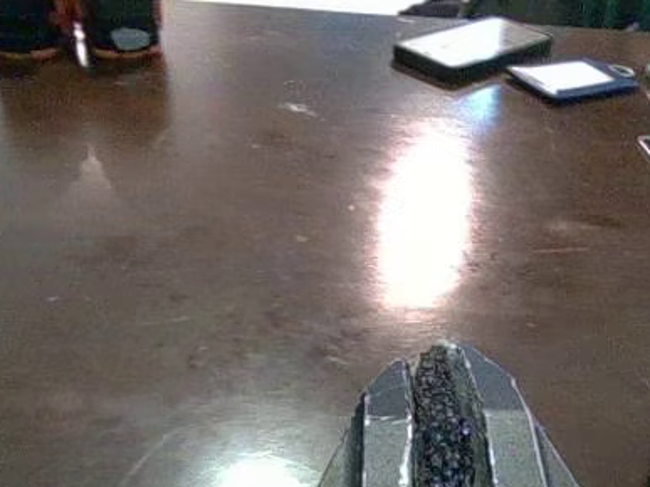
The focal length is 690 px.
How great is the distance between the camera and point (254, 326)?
0.314m

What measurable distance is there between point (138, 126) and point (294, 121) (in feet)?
0.358

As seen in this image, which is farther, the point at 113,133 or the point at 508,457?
the point at 113,133

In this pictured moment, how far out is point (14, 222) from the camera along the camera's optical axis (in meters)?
0.379

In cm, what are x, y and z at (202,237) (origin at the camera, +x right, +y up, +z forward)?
(-6.5, 0.2, 37.5)

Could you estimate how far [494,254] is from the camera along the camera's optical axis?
0.373 meters

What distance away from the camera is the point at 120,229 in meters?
0.379

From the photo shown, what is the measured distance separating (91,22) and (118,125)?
13.5 cm

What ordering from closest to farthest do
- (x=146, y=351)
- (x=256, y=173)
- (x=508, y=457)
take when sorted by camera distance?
(x=508, y=457) → (x=146, y=351) → (x=256, y=173)

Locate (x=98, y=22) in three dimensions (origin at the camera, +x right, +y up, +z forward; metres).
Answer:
(-0.181, 0.176, 0.577)

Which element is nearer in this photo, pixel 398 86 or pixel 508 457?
pixel 508 457

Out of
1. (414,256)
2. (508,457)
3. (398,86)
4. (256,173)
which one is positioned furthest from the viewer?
(398,86)

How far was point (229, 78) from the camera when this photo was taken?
0.576 m

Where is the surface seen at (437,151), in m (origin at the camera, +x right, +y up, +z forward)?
(0.079, 0.062, 0.483)

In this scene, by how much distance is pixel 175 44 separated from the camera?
2.080 ft

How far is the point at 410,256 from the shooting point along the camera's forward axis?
369mm

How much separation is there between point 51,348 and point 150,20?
1.228 ft

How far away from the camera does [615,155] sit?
0.493 metres

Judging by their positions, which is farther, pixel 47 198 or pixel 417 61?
pixel 417 61

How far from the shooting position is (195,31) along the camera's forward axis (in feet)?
2.197

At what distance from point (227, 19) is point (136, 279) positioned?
0.437 m

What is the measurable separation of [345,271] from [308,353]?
67 mm

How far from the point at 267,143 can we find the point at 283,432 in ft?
0.851
